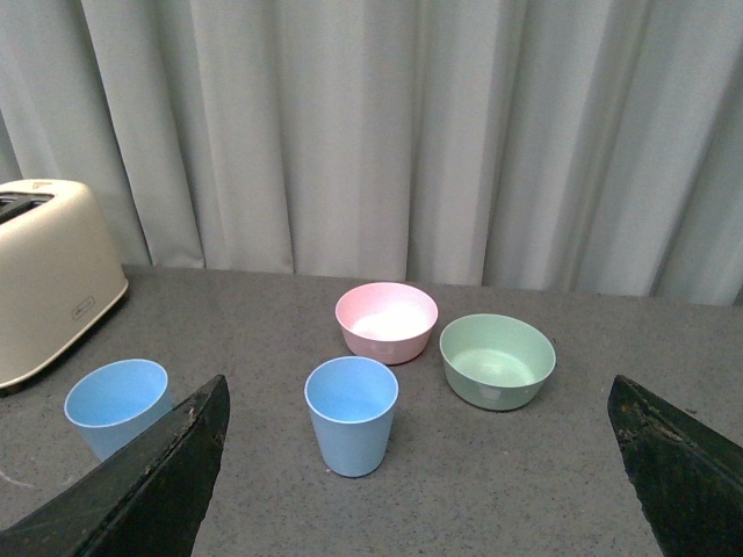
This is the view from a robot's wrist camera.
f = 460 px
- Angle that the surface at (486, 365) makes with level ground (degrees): 7
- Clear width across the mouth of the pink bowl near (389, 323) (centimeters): 11.4
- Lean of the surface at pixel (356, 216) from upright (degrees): 3
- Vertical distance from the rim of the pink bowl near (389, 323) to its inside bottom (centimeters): 4.3
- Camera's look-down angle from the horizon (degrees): 30
